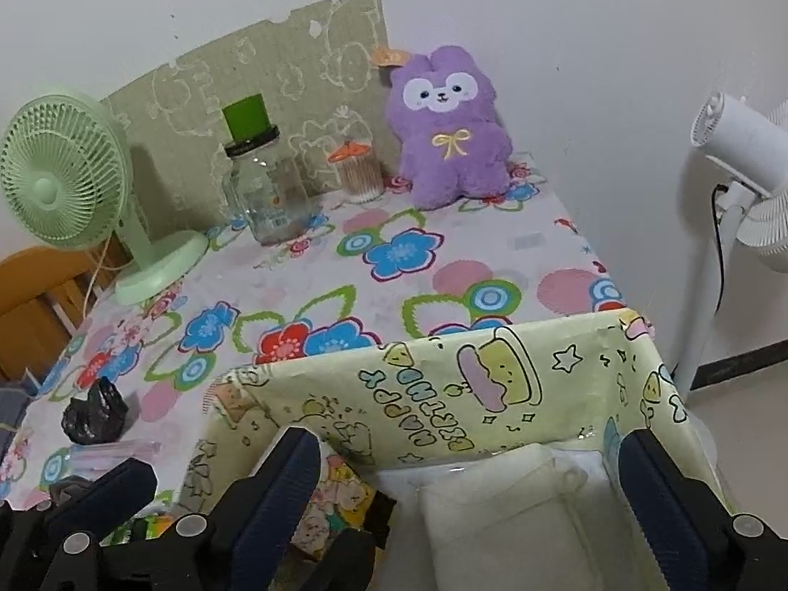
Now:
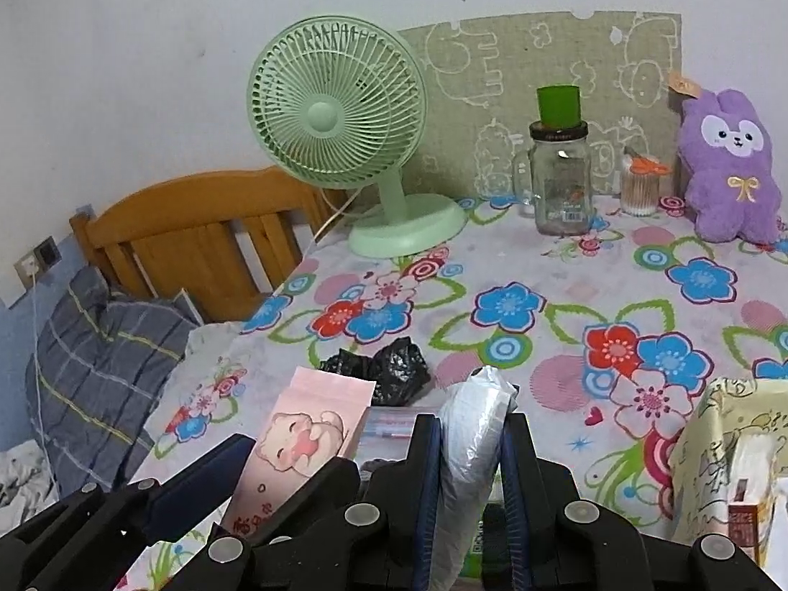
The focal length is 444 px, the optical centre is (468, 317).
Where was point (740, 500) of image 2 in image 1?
hidden
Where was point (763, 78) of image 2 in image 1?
[483, 24]
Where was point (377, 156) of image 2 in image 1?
[96, 213]
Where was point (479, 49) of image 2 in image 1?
[195, 81]
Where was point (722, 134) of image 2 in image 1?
[424, 94]
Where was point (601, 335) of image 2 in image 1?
[275, 337]
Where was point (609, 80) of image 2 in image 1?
[316, 75]
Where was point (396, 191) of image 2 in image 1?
[140, 238]
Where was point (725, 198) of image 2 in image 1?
[431, 160]
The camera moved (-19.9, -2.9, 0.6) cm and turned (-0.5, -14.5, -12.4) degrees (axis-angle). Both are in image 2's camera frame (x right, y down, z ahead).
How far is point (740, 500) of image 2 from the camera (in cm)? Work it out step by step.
Same point in image 1: hidden, so can't triangulate
Estimated depth ≈ 17.2 cm
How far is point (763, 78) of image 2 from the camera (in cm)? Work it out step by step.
Same point in image 1: (483, 24)
Lens distortion: too large to triangulate
Estimated depth ≈ 47.0 cm
